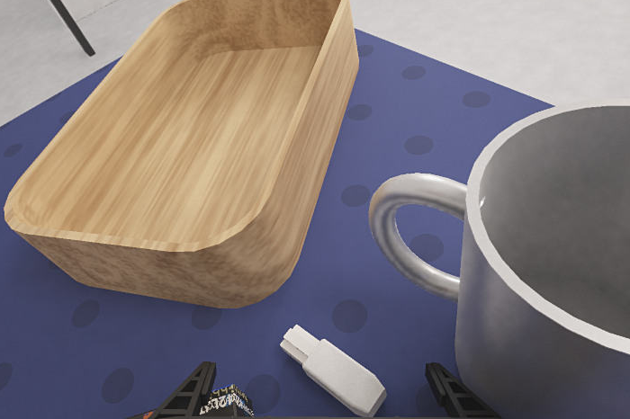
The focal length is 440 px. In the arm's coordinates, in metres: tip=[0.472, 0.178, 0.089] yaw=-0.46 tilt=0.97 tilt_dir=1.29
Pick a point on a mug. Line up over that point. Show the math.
Mug: at (575, 247)
Going straight down, the gripper lands at: (323, 372)
Gap right in the image ~ 0.103 m
Gap up in the image ~ 0.035 m
Image right, in the arm's axes = (cos(yaw), sin(yaw)) = (cos(-0.46), sin(-0.46)) = (0.896, -0.444)
Image up, in the arm's axes = (-sin(yaw), cos(yaw)) = (0.444, 0.896)
Move = gap right * image right + gap up * image up = 0.103 * (0.896, -0.444) + 0.035 * (0.444, 0.896) = (0.108, -0.014) m
Goal = tip + move = (0.472, 0.178) + (0.108, -0.014) = (0.580, 0.164) m
Length of the move = sqrt(0.108**2 + (-0.014)**2) = 0.109 m
Lined up before the move (within 0.02 m)? 0.109 >= 0.02, so no
